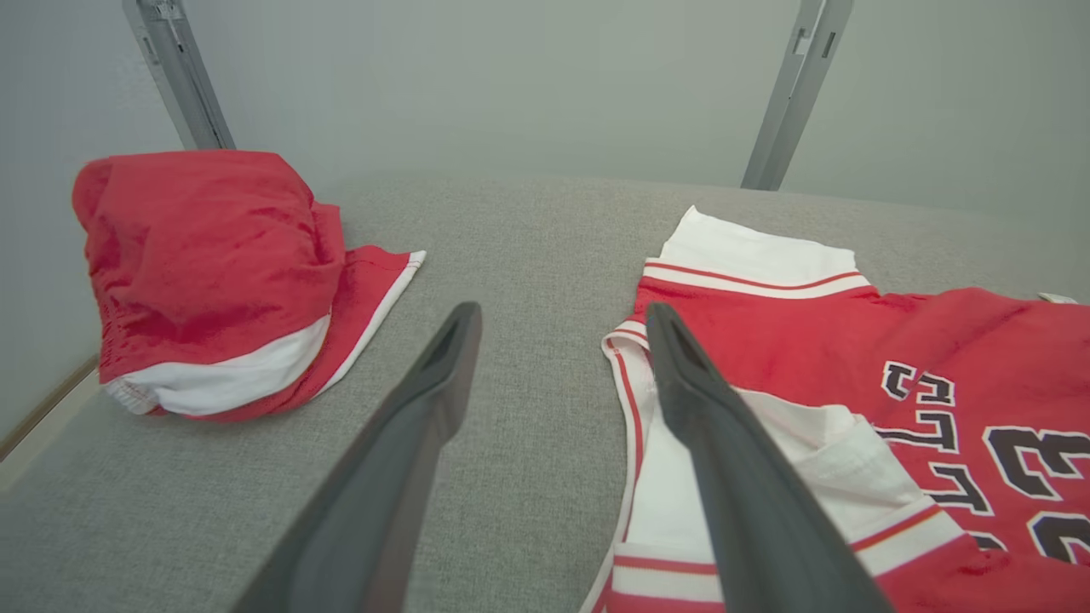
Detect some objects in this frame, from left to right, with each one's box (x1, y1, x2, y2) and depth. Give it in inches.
1. red folded garment: [72, 150, 425, 421], 8.0 in
2. red and white jersey: [582, 209, 1090, 613], 8.5 in

